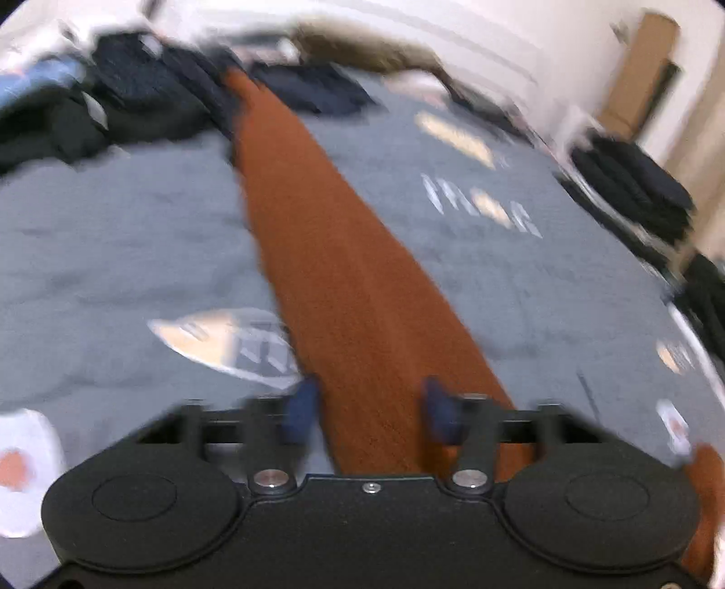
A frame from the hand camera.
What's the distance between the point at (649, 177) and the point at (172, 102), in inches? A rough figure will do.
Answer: Around 34 inches.
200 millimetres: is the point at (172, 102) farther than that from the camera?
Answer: yes
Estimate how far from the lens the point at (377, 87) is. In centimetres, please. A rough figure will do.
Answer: 90 centimetres from the camera.
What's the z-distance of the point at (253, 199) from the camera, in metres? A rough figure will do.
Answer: The camera is 0.25 metres from the point at (253, 199).
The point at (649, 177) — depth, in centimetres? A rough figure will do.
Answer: Close to 52 centimetres.
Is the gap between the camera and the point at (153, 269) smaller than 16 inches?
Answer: yes
